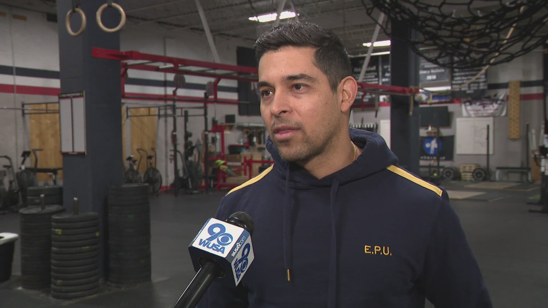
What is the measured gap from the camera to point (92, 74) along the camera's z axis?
4387mm

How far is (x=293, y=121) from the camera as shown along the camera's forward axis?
1.14 meters

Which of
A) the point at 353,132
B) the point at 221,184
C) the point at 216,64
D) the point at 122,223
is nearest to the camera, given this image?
the point at 353,132

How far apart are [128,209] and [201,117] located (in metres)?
9.53

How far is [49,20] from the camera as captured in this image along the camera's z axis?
10.4 metres

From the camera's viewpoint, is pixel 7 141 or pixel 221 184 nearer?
pixel 7 141

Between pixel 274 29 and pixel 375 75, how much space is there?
15.0 metres

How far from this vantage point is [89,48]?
438cm

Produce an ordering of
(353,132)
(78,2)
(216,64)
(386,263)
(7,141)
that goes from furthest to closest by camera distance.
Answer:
1. (7,141)
2. (216,64)
3. (78,2)
4. (353,132)
5. (386,263)

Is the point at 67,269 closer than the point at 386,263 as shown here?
No

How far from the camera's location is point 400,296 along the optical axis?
3.63ft

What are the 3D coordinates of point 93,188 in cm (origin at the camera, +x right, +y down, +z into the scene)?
(-168, 32, 443)

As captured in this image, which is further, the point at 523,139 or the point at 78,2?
the point at 523,139

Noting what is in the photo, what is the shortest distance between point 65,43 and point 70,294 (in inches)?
89.6

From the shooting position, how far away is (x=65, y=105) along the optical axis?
450cm

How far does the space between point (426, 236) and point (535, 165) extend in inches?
566

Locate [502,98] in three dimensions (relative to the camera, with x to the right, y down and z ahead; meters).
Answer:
(6.85, -1.66, 14.25)

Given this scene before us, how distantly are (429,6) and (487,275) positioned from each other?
265 cm

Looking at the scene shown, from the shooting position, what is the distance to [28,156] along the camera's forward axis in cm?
972

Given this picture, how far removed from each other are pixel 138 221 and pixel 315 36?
3.63m

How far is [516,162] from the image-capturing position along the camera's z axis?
14.1 metres

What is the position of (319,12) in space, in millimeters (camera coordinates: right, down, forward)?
(1085, -3399, 11414)

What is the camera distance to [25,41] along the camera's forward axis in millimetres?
9945
